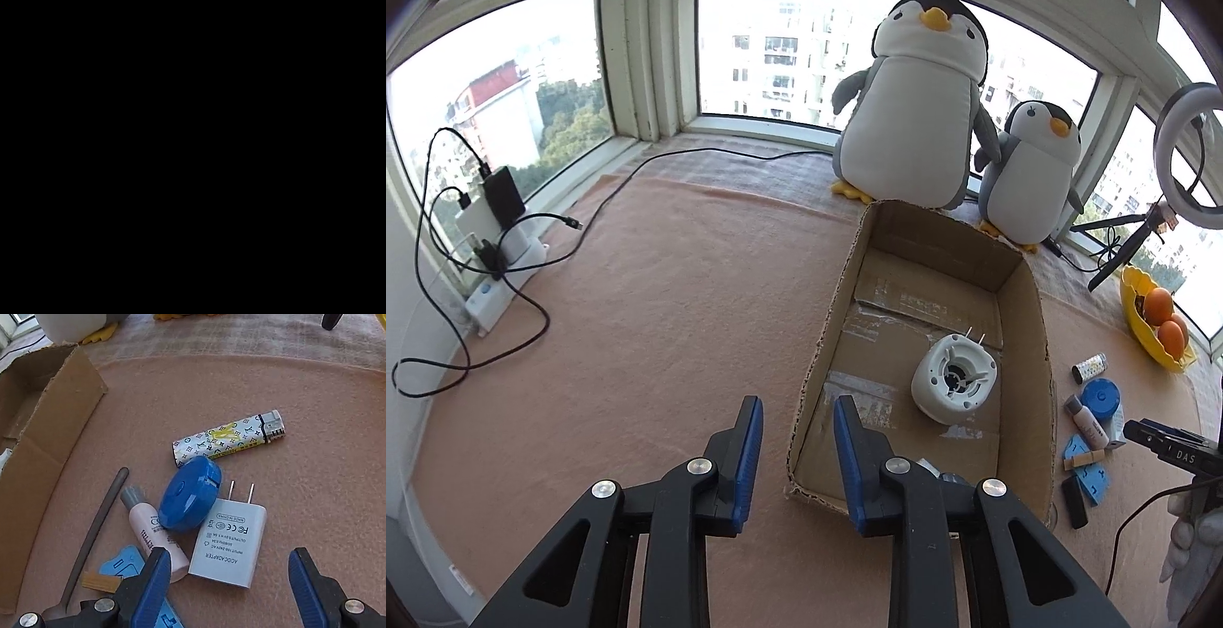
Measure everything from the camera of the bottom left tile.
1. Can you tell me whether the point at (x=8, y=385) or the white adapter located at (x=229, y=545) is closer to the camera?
the white adapter located at (x=229, y=545)
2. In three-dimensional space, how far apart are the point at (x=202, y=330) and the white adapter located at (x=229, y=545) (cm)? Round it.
24 cm
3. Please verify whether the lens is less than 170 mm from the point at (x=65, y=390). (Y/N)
N
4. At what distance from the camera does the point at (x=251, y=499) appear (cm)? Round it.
17 cm
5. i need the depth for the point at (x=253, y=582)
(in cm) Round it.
15 cm
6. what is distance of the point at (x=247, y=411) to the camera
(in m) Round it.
0.21 m
